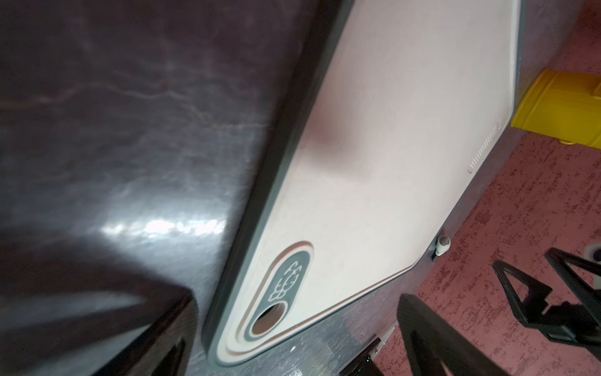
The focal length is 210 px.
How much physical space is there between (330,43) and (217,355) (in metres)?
0.151

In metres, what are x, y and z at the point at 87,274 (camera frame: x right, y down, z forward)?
(-0.065, 0.026, 0.064)

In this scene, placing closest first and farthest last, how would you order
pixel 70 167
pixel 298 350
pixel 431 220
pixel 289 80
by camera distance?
pixel 70 167 → pixel 289 80 → pixel 298 350 → pixel 431 220

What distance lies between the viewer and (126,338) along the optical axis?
0.277ft

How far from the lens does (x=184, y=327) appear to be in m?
0.085

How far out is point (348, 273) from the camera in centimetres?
18.7

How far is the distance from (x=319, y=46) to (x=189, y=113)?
49 millimetres

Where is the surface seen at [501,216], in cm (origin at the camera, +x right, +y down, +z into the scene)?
(61.2, 8.5, 63.2)

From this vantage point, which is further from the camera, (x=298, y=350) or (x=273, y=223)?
(x=298, y=350)

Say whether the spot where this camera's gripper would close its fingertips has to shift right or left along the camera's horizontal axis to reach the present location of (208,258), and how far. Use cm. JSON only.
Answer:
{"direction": "left", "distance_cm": 3.9}

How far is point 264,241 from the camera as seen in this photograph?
0.098 metres

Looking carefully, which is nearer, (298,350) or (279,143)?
(279,143)

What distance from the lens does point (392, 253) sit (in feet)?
0.809

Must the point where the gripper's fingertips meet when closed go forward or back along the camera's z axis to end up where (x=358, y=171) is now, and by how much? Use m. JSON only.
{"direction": "forward", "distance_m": 0.024}

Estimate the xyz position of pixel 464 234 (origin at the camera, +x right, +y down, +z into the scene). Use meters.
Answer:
(0.540, 0.147, 0.682)

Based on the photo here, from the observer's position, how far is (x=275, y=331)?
0.150 meters

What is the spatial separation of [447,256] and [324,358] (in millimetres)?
607

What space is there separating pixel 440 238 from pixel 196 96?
0.552 metres

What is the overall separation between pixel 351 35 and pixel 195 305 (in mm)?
122

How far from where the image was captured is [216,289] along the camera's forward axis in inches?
4.09

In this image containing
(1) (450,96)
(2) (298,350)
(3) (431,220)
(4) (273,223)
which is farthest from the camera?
(3) (431,220)

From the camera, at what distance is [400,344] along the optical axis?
78.7 centimetres

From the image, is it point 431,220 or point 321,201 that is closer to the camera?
point 321,201

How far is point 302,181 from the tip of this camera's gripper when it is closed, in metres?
0.053

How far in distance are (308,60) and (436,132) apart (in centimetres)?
13.6

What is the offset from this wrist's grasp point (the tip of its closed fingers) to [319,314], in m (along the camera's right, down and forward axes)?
(0.018, 0.057, 0.092)

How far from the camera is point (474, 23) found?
12.5cm
